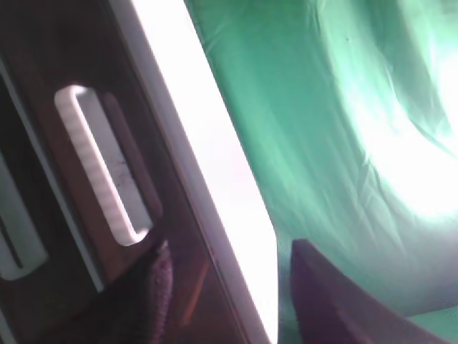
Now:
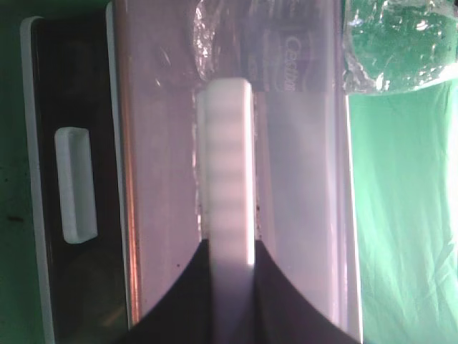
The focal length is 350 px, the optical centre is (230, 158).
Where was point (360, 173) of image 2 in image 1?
[260, 122]
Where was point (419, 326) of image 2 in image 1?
[361, 252]
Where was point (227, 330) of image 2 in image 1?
moved
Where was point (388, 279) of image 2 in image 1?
[319, 217]
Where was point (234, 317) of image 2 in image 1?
moved
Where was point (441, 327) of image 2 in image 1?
[381, 247]
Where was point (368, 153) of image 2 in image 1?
[261, 99]
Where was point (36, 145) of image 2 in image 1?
out of view
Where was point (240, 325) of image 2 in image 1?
moved
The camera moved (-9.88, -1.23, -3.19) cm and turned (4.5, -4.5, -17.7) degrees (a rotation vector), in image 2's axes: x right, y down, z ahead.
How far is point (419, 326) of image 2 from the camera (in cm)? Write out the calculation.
Same point in image 1: (361, 252)
Lens distortion: small
Corrected for the turn = (361, 252) rotated by (-4.5, 4.5, 17.7) degrees = (356, 327)
Disparity in x = 356 - 419 = -63 px
Pixels from centre = 356 - 230 = 126 px
Depth = (focal length · move right - pixels from centre · move ahead) / disparity = (350 · (-9.88) - 126 · (-3.19)) / (-63) = (-3458 - (-401.94)) / (-63) = -3056.06 / (-63) = 48.5 cm
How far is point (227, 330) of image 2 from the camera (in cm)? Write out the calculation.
Same point in image 1: it moved, so can't triangulate
Depth ≈ 9.3 cm
